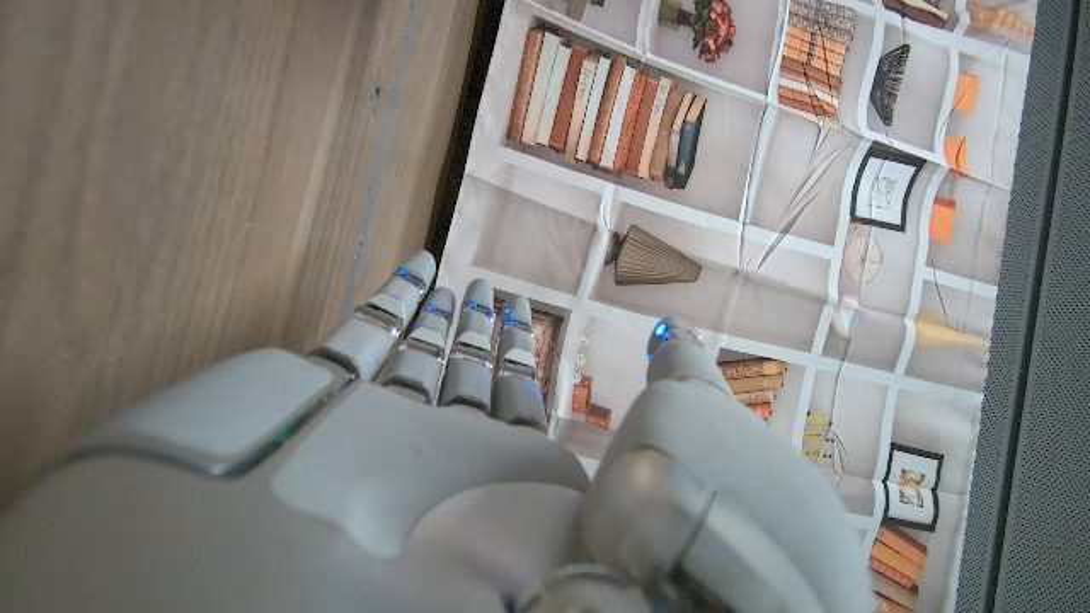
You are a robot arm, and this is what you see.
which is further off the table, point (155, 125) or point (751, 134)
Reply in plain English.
The one that's higher is point (751, 134).

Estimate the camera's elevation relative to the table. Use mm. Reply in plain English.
The lens's height over the table is 96 millimeters.

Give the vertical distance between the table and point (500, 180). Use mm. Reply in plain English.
Relative to the table, the height of point (500, 180) is 74 millimeters.

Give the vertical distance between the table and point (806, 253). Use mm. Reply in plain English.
Measured up from the table, point (806, 253) is at 519 millimeters.

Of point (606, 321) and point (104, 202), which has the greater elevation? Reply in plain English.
Of point (606, 321) and point (104, 202), point (606, 321) is higher.

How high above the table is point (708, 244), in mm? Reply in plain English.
Measured up from the table, point (708, 244) is at 368 millimeters.

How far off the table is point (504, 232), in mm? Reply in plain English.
Relative to the table, the height of point (504, 232) is 93 millimeters.

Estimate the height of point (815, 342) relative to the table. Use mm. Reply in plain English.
Relative to the table, the height of point (815, 342) is 564 millimeters.

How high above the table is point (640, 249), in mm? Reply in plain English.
Point (640, 249) is 274 millimeters above the table.

